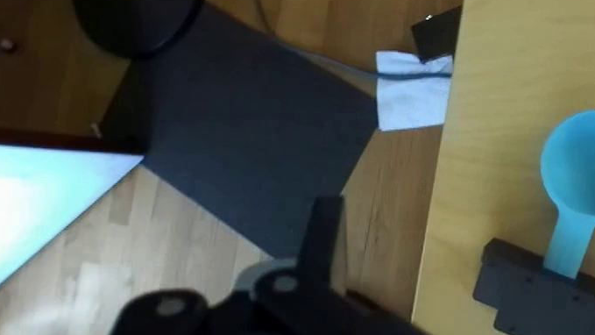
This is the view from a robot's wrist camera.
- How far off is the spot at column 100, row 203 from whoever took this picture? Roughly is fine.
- 1.60 meters.
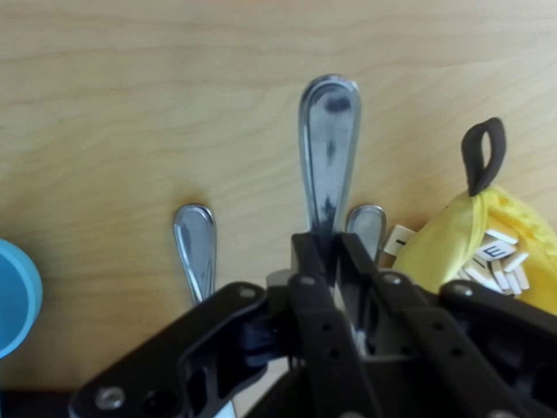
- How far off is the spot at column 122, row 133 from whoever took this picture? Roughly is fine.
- 0.25 meters.
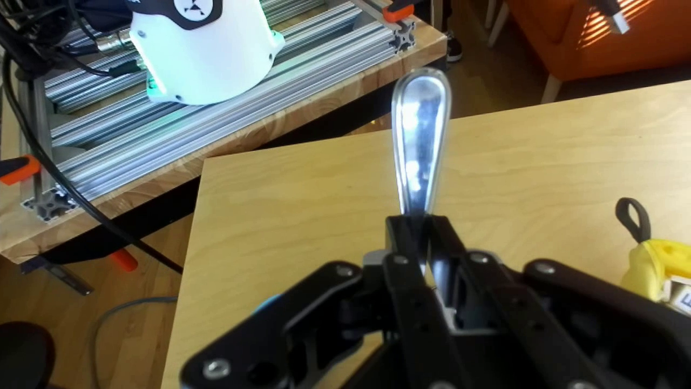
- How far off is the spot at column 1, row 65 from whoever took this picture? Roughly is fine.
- 0.53 meters.
